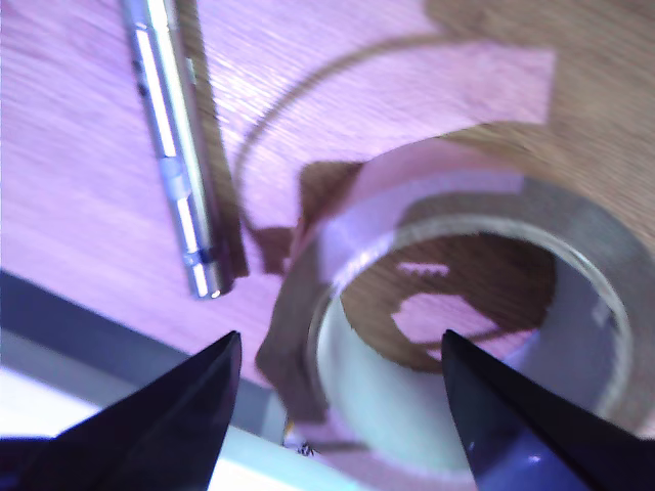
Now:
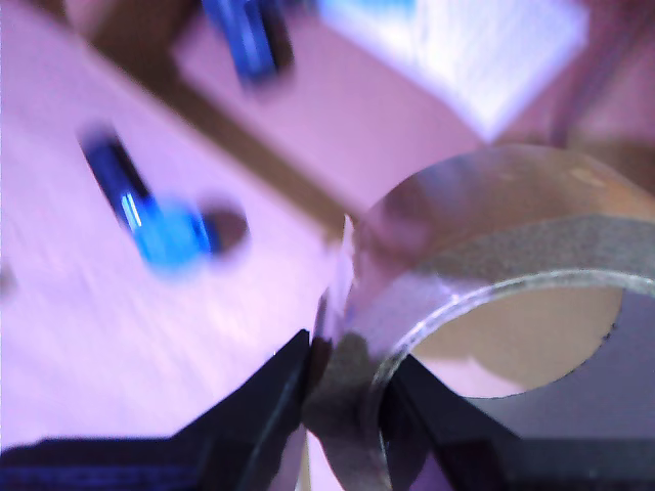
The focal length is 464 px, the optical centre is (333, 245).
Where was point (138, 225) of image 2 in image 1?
out of view
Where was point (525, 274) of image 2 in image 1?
moved
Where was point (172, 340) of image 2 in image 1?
out of view
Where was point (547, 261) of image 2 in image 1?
moved
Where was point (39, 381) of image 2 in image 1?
out of view
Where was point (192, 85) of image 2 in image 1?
out of view
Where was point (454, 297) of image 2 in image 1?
moved
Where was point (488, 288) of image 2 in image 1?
moved
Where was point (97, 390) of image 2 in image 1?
out of view
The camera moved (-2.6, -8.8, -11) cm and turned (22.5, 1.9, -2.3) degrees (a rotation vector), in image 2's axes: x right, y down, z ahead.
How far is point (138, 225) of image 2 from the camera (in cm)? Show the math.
Same point in image 1: out of view, so can't triangulate
Depth by eye ≈ 24.8 cm
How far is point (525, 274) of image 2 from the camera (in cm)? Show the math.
Same point in image 1: it moved, so can't triangulate
Depth by eye ≈ 9.4 cm
